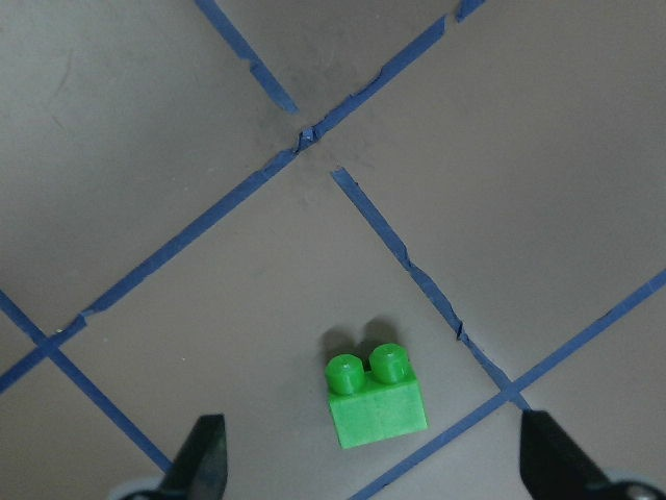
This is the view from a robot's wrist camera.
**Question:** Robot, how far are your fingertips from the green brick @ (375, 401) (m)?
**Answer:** The green brick @ (375, 401) is 0.170m away.

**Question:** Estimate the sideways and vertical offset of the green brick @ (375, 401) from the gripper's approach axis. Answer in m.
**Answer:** Move the gripper 0.014m to the right and 0.058m down.

